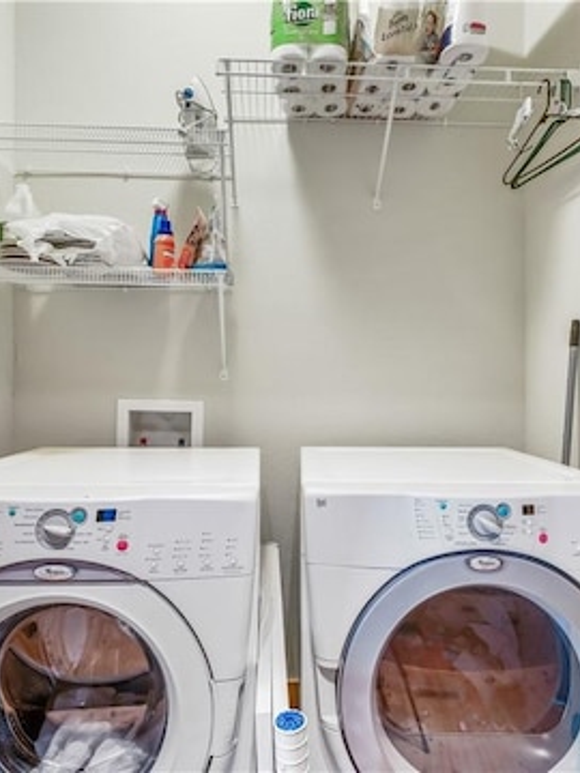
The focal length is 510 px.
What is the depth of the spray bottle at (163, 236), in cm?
152.6
